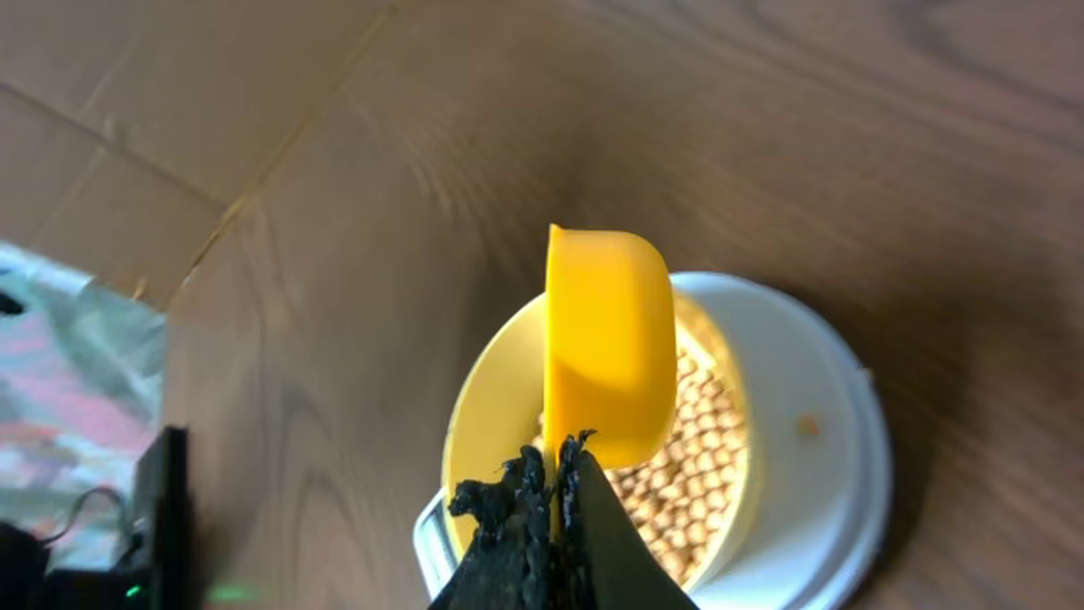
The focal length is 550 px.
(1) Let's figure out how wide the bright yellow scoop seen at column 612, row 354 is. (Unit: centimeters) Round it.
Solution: 3 cm.
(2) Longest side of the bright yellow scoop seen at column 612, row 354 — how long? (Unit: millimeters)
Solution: 59 mm.
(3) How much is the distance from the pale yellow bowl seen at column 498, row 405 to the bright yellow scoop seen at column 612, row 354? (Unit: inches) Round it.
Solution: 4 in.
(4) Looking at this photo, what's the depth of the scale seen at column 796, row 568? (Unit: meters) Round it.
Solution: 0.17 m.
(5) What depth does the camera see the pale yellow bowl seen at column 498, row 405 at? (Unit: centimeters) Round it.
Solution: 23 cm.
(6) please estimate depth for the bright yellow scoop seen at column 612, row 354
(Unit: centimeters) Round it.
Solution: 13 cm.
